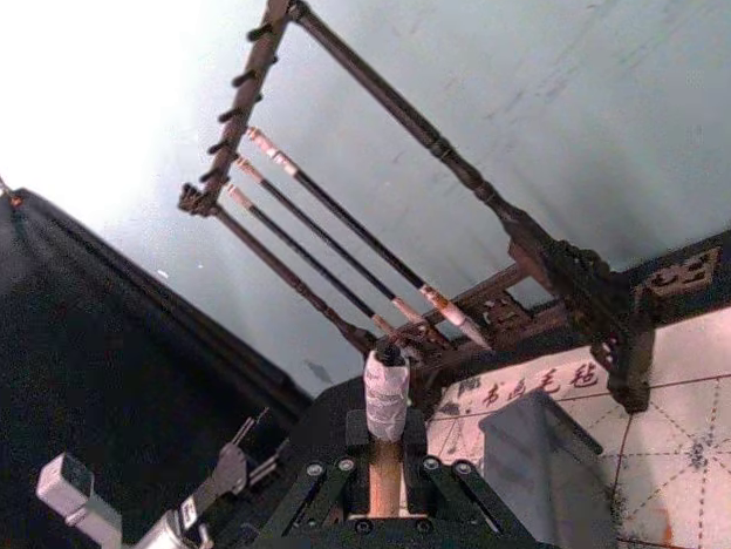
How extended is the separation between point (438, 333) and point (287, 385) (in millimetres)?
741

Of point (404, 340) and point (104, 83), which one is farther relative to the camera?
point (104, 83)

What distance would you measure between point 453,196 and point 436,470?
0.360 metres

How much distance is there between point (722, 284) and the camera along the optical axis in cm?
30.7

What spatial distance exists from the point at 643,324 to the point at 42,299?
1.073 m

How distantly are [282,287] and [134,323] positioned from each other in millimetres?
440

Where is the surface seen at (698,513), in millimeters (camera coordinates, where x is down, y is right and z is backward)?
(114, 159, -218)

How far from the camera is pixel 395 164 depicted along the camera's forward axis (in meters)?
0.474

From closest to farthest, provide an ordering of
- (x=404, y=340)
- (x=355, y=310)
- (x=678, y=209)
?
(x=678, y=209)
(x=404, y=340)
(x=355, y=310)

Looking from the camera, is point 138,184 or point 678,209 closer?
point 678,209

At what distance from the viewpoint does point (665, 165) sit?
1.114 feet

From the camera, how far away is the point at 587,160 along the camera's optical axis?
14.46 inches

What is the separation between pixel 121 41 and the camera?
22.04 inches

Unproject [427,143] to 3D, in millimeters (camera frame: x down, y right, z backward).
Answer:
(-83, 39, -294)

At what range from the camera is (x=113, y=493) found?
863 millimetres

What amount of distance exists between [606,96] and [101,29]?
1.894 feet

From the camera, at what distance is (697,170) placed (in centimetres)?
33.0

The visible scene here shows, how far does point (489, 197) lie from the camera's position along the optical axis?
299mm

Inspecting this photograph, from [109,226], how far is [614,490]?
1.031 meters

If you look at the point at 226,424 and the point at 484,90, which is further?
the point at 226,424

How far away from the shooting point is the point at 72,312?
0.965 meters

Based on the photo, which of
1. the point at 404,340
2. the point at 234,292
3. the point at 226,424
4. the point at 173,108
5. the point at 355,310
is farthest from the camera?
the point at 226,424

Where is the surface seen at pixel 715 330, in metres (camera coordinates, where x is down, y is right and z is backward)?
(0.035, 0.217, -0.284)
